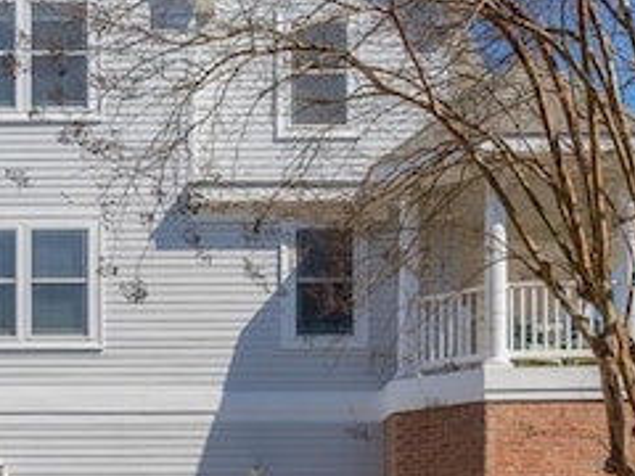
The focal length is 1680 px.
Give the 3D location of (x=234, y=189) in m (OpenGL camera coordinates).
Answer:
(-0.96, 0.57, -19.33)

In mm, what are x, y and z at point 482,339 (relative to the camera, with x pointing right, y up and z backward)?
(1731, -1068, -17750)

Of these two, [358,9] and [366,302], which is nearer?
[358,9]

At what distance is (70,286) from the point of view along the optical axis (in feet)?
64.2

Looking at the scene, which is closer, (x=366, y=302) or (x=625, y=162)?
(x=625, y=162)

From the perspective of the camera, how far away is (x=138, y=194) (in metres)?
19.5

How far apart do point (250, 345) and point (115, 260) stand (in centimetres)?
187

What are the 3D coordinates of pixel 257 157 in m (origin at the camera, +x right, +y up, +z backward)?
(-0.71, 0.96, -19.94)

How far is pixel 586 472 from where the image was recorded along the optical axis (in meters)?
17.3

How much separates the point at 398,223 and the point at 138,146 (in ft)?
18.5

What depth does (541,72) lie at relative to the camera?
1306 cm

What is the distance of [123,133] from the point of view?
1972 centimetres

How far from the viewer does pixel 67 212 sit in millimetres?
19621

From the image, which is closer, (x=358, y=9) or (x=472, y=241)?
(x=358, y=9)

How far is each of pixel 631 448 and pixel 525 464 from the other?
108cm

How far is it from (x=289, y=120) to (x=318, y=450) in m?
3.91

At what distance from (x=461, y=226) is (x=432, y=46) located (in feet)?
11.6

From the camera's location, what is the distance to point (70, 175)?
19666mm

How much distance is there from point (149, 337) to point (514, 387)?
4602 millimetres

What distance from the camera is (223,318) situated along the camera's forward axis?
64.7 ft

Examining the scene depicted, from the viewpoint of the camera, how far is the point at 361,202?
545 inches
